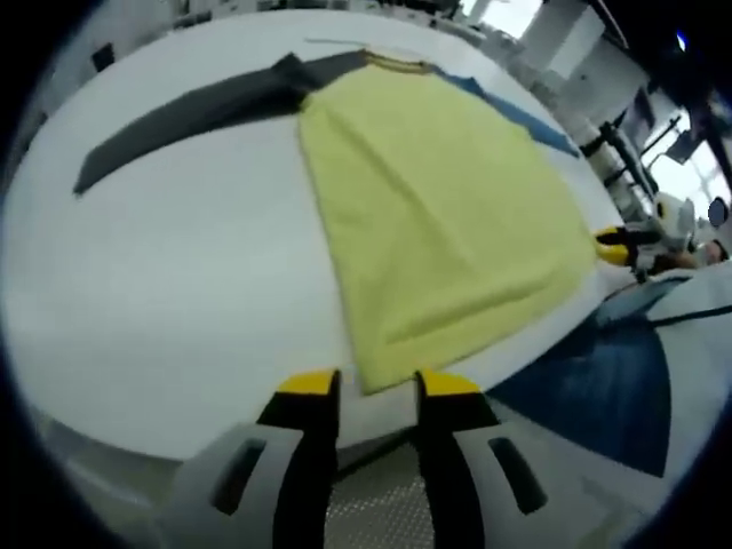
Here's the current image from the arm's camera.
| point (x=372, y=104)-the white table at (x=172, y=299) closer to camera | the white table at (x=172, y=299) |
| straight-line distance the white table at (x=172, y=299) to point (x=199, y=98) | 9.5 inches |
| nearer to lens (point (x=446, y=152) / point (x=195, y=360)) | point (x=195, y=360) |
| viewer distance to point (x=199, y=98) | 6.9 inches |
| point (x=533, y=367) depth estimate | 6.0 inches |
